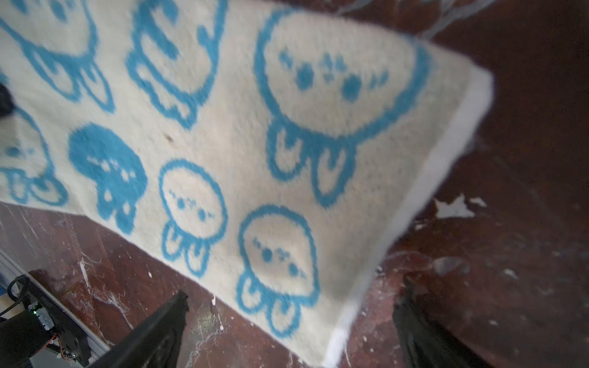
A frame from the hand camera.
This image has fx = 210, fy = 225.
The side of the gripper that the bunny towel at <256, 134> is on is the left.
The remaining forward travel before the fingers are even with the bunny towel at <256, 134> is 3 cm.
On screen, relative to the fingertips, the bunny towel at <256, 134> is higher.
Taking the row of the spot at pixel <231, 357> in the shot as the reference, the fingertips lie above it.
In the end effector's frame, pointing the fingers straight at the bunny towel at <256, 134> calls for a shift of 1 cm left and 6 cm up.
